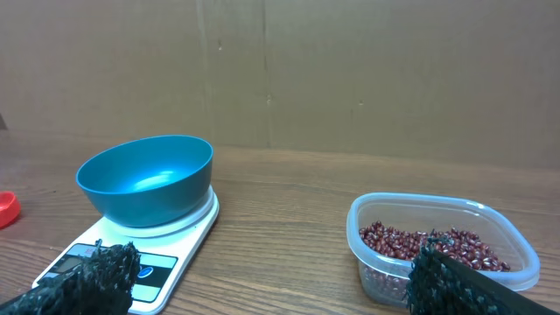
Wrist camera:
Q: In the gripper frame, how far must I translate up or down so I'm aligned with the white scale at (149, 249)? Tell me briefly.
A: It's 16.8 cm down.
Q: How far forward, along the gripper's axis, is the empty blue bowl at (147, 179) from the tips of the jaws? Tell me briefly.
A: Looks like 30.9 cm.
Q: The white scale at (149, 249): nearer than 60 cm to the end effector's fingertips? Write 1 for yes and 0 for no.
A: 1
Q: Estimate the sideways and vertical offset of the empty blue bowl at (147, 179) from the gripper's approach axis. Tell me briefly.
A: It's 20.3 cm to the left and 14.4 cm down.
